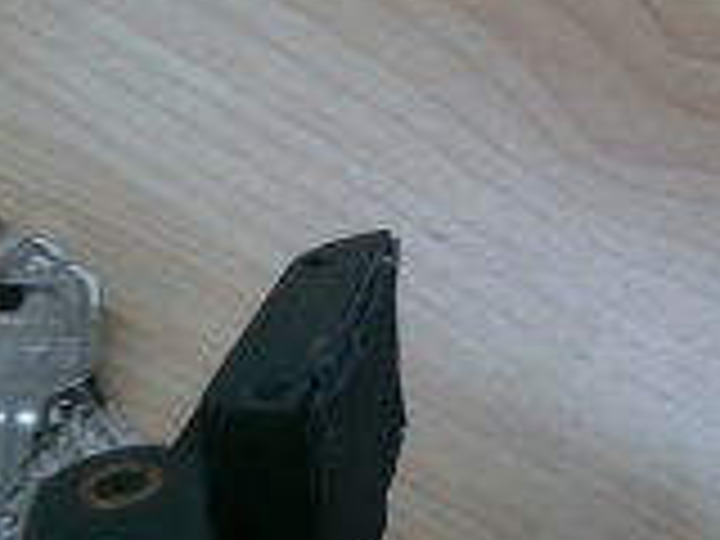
Estimate depth: the point at [177, 254].
Answer:
17.7 cm
Can you tell how far the keys @ [6, 366] is from the camera?
Answer:
16.6 cm
distance camera the point at [609, 353]
Answer:
15.9 cm
Please tell me whether the point at [654, 74] or the point at [285, 474] is farther from the camera.
Answer:
the point at [654, 74]
Range to the point at [402, 11]?
Answer:
18.5 cm
How far is the keys @ [6, 366] away from the point at [609, 353]?
Answer:
9.6 cm
